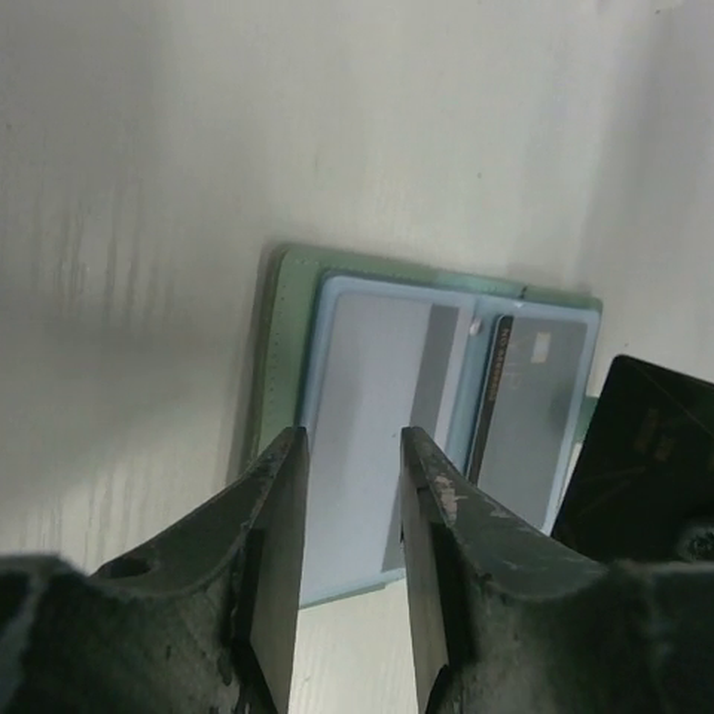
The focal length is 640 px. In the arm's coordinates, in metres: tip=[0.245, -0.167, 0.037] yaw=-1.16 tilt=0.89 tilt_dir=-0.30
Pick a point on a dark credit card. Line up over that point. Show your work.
Dark credit card: pixel (687, 454)
Going straight down, the gripper lands at: (284, 407)
Offset right in the image ≈ 0.091 m
Offset up in the image ≈ -0.017 m
Image right, in the arm's axes = (cos(yaw), sin(yaw)) = (cos(-1.16), sin(-1.16)) = (0.399, -0.917)
Image up, in the arm's axes = (-sin(yaw), cos(yaw)) = (0.917, 0.399)
Move = offset right × image right + offset up × image up = 0.091 × (0.399, -0.917) + (-0.017) × (0.917, 0.399) = (0.021, -0.090) m
New position = tip + move = (0.245, -0.167) + (0.021, -0.090) = (0.266, -0.257) m
Distance to move = √(0.021² + (-0.090)²) = 0.092 m
Lined up to begin with (within 0.02 m)? 0.092 ≥ 0.02, so no
